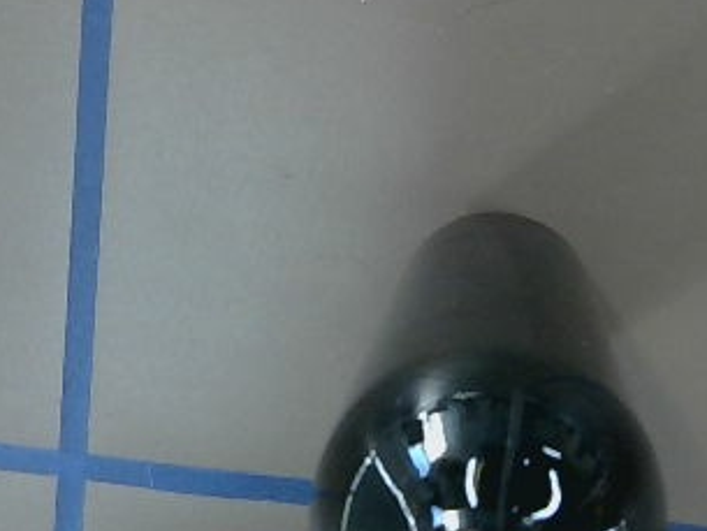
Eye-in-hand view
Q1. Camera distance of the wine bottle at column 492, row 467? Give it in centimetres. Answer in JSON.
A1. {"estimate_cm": 19.5}

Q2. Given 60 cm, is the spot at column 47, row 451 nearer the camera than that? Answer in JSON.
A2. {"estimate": true}

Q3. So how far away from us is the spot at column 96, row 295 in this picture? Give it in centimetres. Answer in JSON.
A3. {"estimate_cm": 38.1}

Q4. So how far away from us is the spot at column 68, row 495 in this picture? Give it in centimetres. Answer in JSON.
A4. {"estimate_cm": 39.9}

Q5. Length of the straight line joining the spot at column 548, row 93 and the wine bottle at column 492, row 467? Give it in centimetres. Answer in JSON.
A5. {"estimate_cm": 18.1}

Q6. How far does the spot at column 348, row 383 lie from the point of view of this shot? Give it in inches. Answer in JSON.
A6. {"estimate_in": 14.8}

